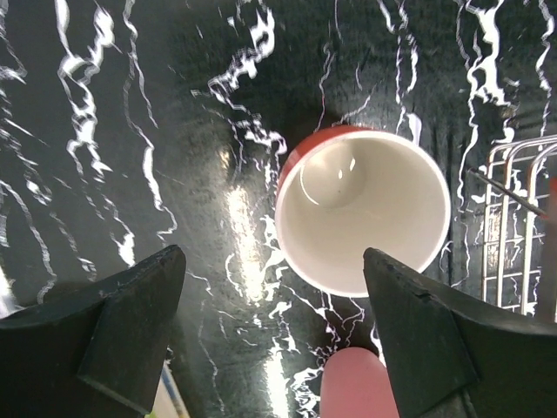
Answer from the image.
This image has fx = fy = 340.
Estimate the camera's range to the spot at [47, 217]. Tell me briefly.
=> Estimated at 26.7 centimeters.
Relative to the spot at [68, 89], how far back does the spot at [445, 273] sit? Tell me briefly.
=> Just about 4.5 centimeters.
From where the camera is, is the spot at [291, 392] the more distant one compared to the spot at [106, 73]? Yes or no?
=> yes
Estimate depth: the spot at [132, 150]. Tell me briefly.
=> Roughly 25.1 centimeters.
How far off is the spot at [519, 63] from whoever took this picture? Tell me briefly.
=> 23.1 centimeters, roughly.
